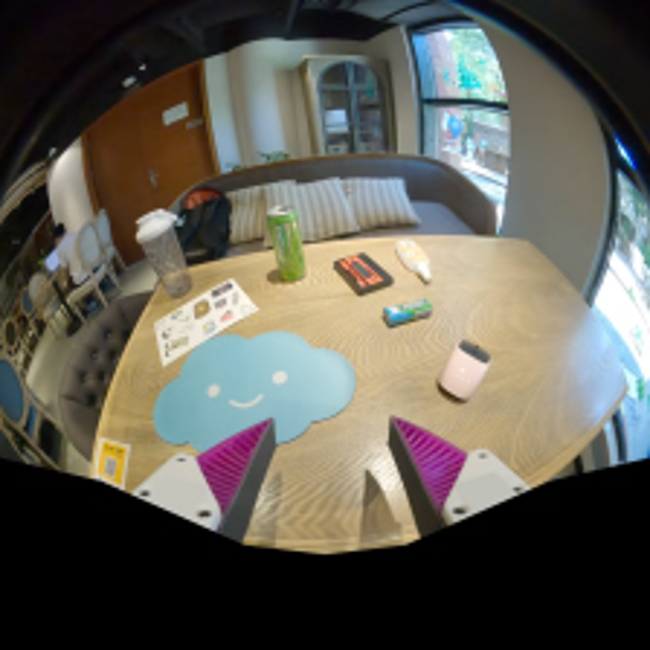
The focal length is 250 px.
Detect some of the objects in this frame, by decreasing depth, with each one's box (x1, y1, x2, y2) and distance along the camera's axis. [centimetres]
- striped pillow: [226, 186, 267, 244]; 128.6 cm
- grey sofa: [168, 154, 496, 255]; 127.4 cm
- black backpack: [177, 189, 232, 264]; 120.9 cm
- striped pillow: [342, 177, 421, 229]; 116.4 cm
- striped pillow: [264, 177, 360, 241]; 115.3 cm
- white bottle: [395, 241, 432, 284]; 52.3 cm
- black and red box: [334, 252, 395, 296]; 49.4 cm
- white sticker sheet: [154, 279, 258, 366]; 48.6 cm
- green drink can: [267, 206, 305, 281]; 43.6 cm
- clear plastic tumbler: [136, 209, 192, 299]; 43.0 cm
- blue cloud-shaped placemat: [154, 331, 357, 453]; 35.5 cm

